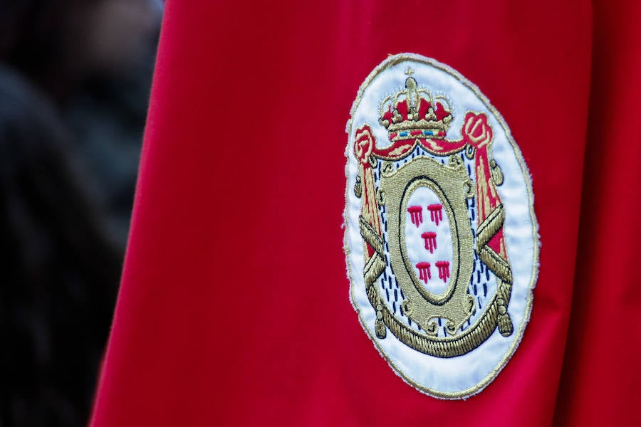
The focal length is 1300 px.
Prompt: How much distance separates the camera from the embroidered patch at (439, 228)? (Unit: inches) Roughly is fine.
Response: It's about 21 in away.

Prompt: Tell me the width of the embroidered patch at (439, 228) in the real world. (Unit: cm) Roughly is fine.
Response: roughly 8 cm

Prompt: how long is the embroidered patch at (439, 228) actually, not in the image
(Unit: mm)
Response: I'd guess 140 mm.

